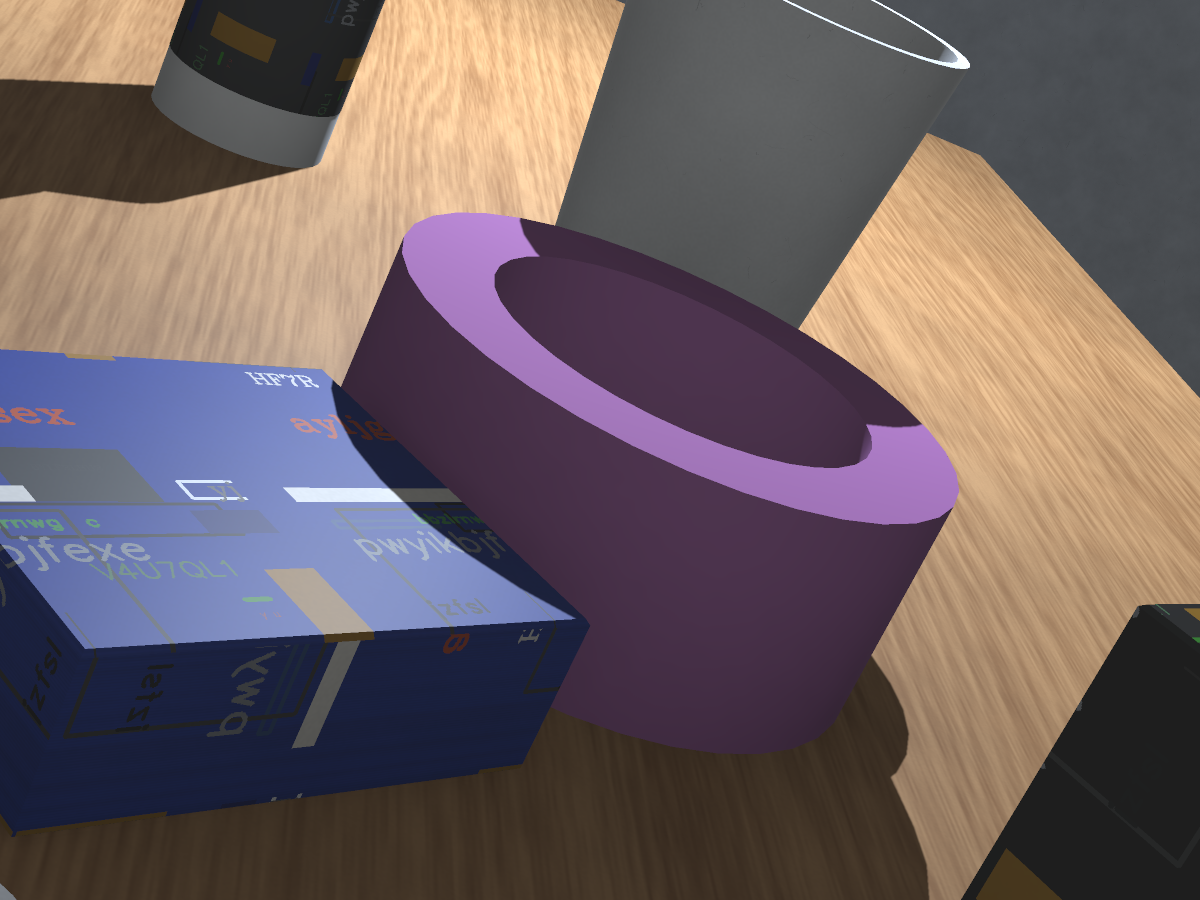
Looking at the box at x=243, y=598 and pixel x=740, y=683, the one further back is pixel x=740, y=683.
The distance from the camera to the cup at x=755, y=137 is 432 mm.
Looking at pixel x=6, y=809 and pixel x=933, y=202, what sits nearer the lens is pixel x=6, y=809.
